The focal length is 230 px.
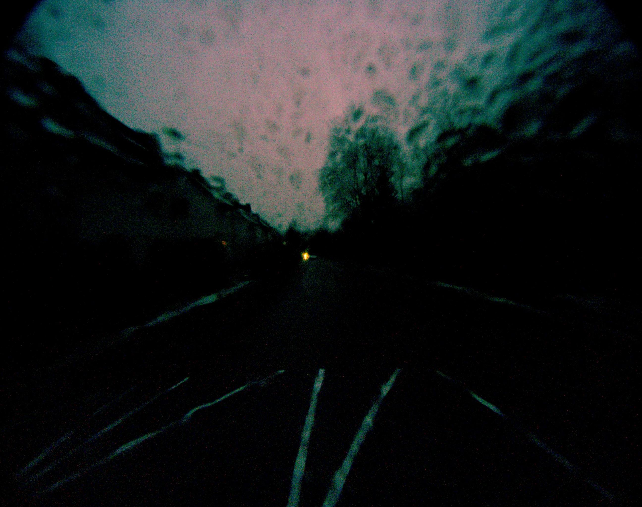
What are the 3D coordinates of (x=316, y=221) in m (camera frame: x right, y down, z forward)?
(-0.86, -5.64, 36.83)

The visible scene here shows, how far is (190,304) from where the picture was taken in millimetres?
7001

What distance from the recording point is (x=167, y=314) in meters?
5.67

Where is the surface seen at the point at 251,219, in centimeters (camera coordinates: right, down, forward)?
(-740, -380, 2358)

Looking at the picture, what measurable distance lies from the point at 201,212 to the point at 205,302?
32.2 ft

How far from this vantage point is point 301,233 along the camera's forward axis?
5155 cm

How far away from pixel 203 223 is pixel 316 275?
8.58 metres

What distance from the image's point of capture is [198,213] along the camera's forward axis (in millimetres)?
14994

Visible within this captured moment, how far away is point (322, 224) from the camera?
3692cm

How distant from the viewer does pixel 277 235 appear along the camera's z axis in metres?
36.1

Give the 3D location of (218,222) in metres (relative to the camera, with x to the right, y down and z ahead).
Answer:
(-7.08, -2.27, 15.30)

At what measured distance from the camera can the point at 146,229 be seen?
29.1 ft

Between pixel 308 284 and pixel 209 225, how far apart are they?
8.16 m

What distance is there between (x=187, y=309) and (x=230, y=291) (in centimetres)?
272

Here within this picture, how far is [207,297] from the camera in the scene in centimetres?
792

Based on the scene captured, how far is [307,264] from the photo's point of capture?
33509 mm

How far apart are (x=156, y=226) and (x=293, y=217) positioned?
38.3 metres
